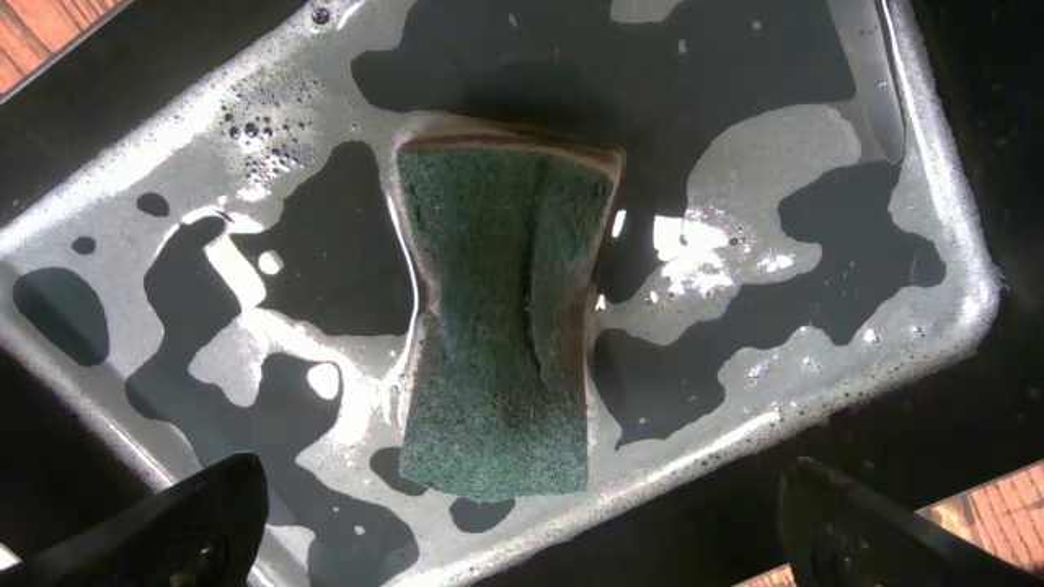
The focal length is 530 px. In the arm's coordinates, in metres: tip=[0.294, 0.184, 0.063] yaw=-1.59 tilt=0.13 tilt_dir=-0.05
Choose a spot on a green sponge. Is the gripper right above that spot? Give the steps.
Green sponge: pixel (501, 302)
Spot straight below the gripper: (519, 386)
Error right in the image ≈ -0.004 m
Error up in the image ≈ 0.022 m
Image right, in the arm's axes = (cos(yaw), sin(yaw)) = (cos(-1.59), sin(-1.59)) = (-0.019, -1.000)
Image up, in the arm's axes = (-sin(yaw), cos(yaw)) = (1.000, -0.019)
Move = error right × image right + error up × image up = -0.004 × (-0.019, -1.000) + 0.022 × (1.000, -0.019) = (0.022, 0.004) m
Target = tip + move = (0.294, 0.184) + (0.022, 0.004) = (0.316, 0.188) m
Length of the move = √(0.022² + 0.004²) = 0.022 m
Lined up (within 0.02 m)? 0.022 ≥ 0.02, so no
